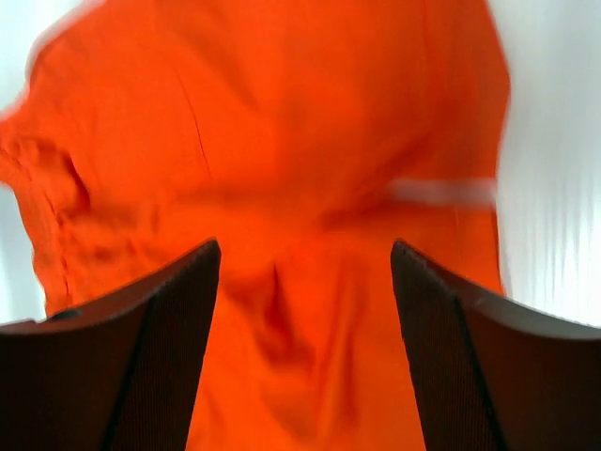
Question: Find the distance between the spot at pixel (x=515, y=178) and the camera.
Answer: Roughly 23.5 centimeters.

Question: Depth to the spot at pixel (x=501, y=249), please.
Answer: Around 23.9 centimeters.

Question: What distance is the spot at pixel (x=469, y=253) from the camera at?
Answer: About 24.3 centimeters.

